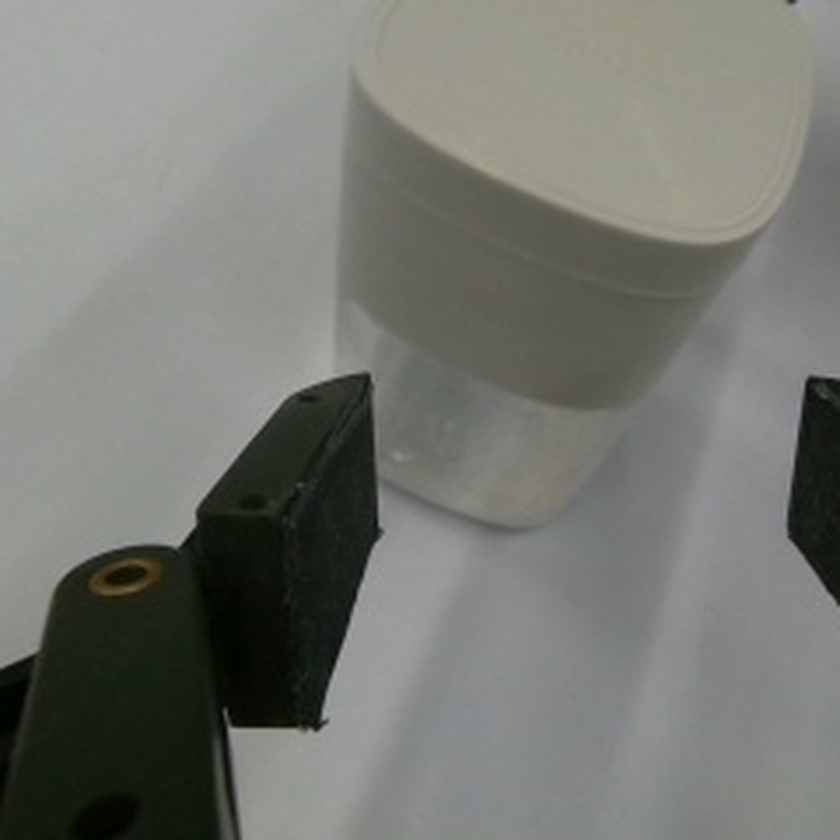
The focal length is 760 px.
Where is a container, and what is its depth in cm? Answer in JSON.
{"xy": [575, 131], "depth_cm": 11.7}
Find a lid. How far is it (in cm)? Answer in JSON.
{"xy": [621, 106], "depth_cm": 12.3}
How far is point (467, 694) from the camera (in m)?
0.182
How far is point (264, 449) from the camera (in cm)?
8.4
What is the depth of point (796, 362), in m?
0.257
